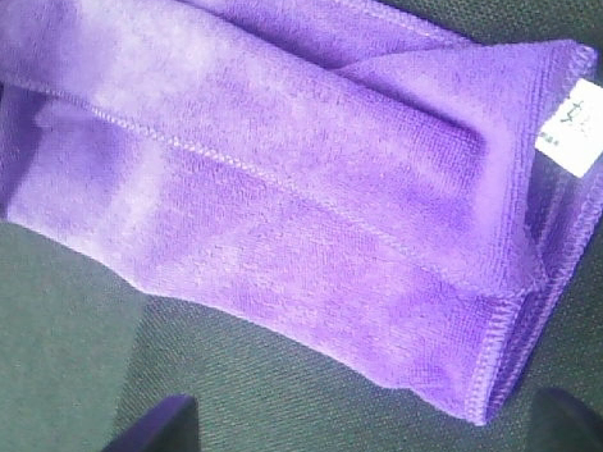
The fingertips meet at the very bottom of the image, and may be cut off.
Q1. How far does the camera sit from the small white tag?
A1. 18.7 centimetres.

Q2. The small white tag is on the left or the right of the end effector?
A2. Right.

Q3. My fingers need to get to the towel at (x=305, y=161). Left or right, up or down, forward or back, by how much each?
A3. Left by 1.6 centimetres, up by 3.0 centimetres, forward by 11.5 centimetres.

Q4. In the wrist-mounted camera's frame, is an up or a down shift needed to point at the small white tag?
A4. Up.

